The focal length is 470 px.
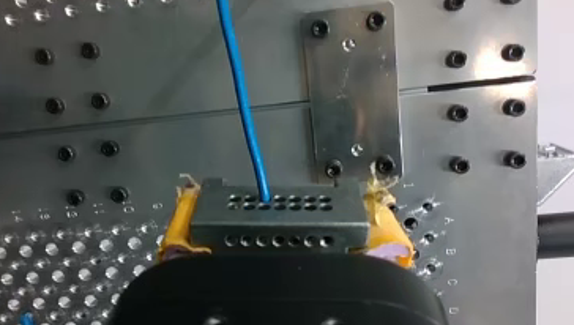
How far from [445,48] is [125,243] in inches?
9.27

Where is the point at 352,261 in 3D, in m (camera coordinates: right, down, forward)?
(0.012, 0.018, 0.088)

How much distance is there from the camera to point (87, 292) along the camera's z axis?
326 mm

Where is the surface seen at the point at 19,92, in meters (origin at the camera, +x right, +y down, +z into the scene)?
(-0.171, -0.045, 0.302)

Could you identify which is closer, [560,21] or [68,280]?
[560,21]

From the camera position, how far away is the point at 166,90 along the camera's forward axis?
0.292m

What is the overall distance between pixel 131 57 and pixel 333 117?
12.8 cm

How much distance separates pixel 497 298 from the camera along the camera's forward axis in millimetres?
294

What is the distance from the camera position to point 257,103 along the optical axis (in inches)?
11.31

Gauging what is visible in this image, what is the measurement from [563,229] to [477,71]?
4.88 inches

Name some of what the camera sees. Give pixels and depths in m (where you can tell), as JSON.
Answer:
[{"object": "thin blue cable", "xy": [242, 101]}, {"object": "small grey metal connector block", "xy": [276, 220], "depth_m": 0.114}]

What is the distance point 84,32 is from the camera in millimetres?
290

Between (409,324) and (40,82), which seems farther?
(40,82)

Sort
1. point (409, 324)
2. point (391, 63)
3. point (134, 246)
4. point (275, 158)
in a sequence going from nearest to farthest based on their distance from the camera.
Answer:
1. point (409, 324)
2. point (391, 63)
3. point (275, 158)
4. point (134, 246)

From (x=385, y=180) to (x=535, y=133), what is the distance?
87mm

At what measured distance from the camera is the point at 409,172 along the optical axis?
0.935 ft

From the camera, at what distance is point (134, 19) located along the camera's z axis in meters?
0.285

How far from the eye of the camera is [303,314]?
7.5 centimetres
